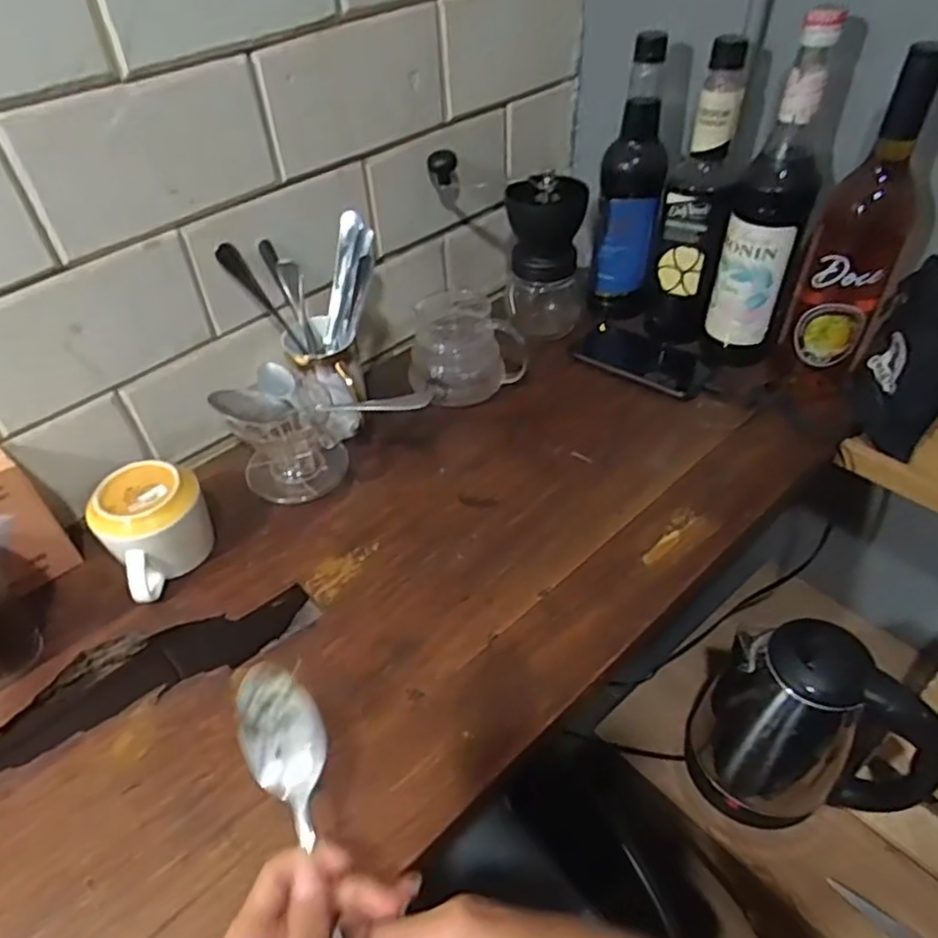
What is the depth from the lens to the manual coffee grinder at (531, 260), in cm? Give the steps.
Edges: (446, 149), (559, 339)
Actual size across the line of sight ≈ 25.0 cm
Size in the image = sqrt((559 - 446)^2 + (339 - 149)^2) = 221 px
Focal length ≈ 670 px
Depth = focal length * actual size / size in the image = 670 * 25.0 / 221 = 75.8 cm
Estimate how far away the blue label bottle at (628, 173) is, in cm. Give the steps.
Edges: (660, 29), (605, 318)
Actual size across the line of sight ≈ 31.7 cm
Size in the image = sqrt((660 - 605)^2 + (318 - 29)^2) = 294 px
Depth = focal length * actual size / size in the image = 670 * 31.7 / 294 = 72.2 cm
